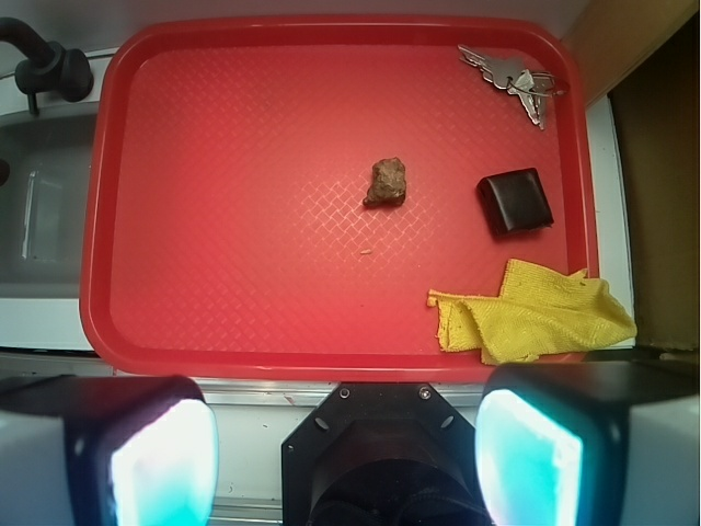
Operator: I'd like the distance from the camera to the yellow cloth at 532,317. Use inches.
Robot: Approximately 10.8 inches.
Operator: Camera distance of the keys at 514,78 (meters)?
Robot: Roughly 0.305 meters from the viewpoint.
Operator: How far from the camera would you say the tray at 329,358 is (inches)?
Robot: Close to 11.3 inches.
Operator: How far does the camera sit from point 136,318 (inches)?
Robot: It's 11.5 inches away.
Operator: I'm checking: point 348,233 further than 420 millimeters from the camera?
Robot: No
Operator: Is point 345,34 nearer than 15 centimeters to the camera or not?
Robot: No
